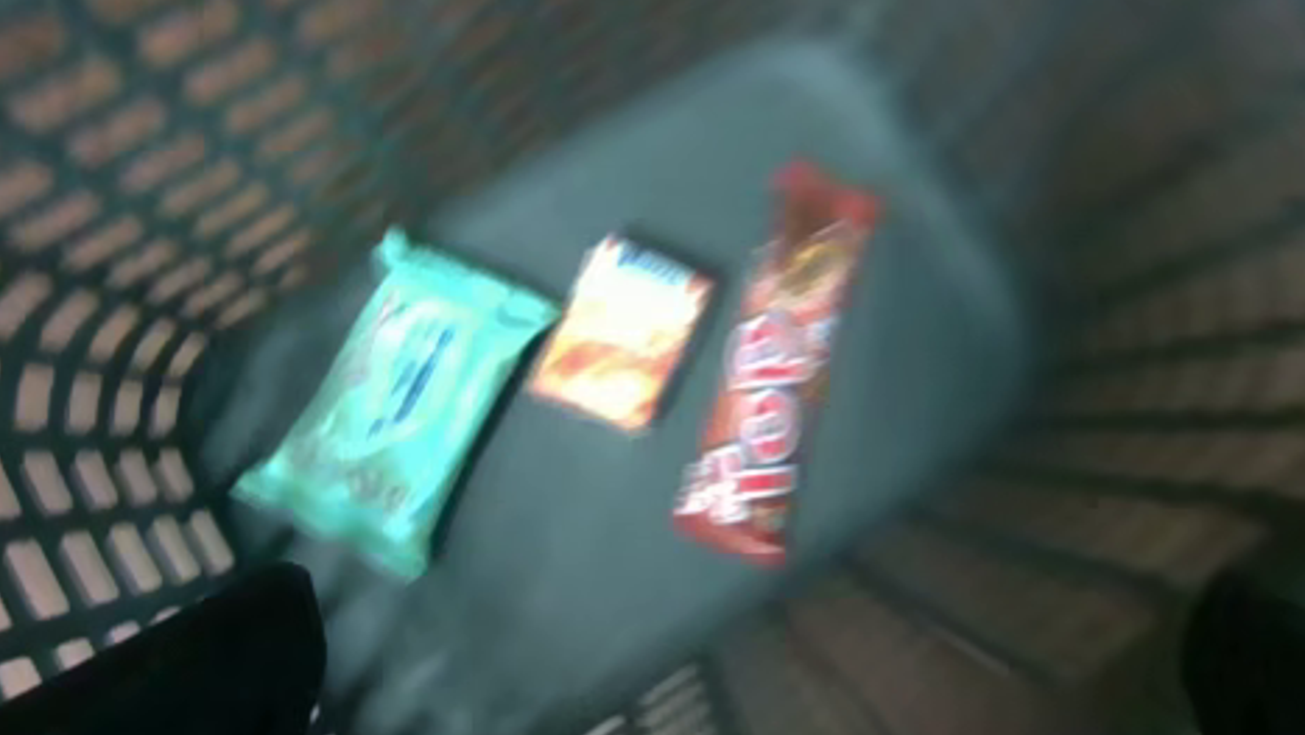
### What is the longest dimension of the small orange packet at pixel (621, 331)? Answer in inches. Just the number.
3.1

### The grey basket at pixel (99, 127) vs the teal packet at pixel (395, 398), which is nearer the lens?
grey basket

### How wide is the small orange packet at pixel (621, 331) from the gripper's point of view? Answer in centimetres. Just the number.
5.5

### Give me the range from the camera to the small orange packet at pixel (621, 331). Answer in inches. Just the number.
15.6

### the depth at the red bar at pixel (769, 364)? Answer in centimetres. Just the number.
41.2

